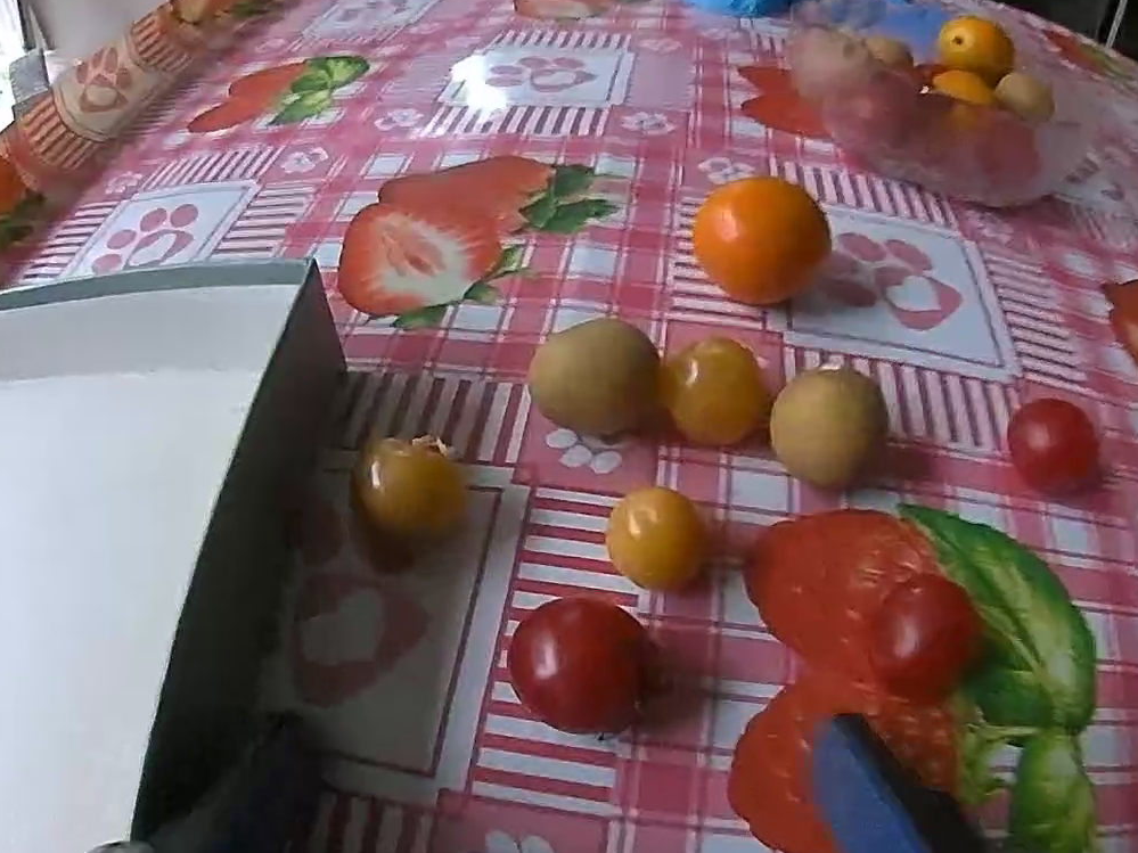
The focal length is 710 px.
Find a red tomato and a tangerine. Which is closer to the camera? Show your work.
Red tomato: at (573, 654), depth ≈ 11.0 cm
Tangerine: at (758, 232), depth ≈ 15.4 cm
Compare the depths: 11.0 < 15.4
Closer to the camera: red tomato
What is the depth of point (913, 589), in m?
0.12
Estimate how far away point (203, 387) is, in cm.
16.3
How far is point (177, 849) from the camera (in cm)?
7.1
